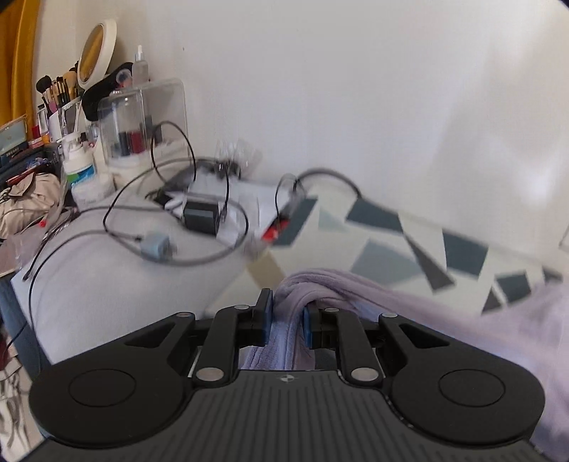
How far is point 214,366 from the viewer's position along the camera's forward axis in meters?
0.061

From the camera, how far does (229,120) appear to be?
1.719 feet

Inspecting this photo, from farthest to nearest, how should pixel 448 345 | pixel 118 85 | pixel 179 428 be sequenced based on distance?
pixel 118 85
pixel 448 345
pixel 179 428

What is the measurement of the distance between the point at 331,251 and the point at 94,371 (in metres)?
0.352

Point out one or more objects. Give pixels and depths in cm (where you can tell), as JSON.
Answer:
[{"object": "bed cover", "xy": [384, 245], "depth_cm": 39.8}, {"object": "white bottle", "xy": [79, 165], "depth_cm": 47.3}, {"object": "round mirror", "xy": [96, 53]}, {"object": "dark charger block", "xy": [201, 217], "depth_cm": 40.4}, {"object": "clear organiser", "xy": [142, 117]}, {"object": "small grey plug", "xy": [157, 245], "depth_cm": 31.7}]

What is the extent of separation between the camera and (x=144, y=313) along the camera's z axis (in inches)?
10.02

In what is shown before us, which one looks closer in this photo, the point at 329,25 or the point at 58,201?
the point at 329,25

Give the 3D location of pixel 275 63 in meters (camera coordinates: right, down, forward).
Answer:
(-0.020, -0.316, 0.419)

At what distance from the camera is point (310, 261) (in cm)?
36.0

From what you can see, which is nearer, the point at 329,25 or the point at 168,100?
the point at 329,25

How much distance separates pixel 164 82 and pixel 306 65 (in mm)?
323

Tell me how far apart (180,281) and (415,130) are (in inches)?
16.75

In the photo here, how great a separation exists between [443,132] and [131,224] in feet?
1.795

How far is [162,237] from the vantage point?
334 millimetres

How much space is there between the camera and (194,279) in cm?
31.3

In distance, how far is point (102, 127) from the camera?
0.451 metres

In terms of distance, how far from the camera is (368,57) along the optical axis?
0.349 m

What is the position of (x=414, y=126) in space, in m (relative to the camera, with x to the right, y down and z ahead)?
(0.218, -0.181, 0.383)
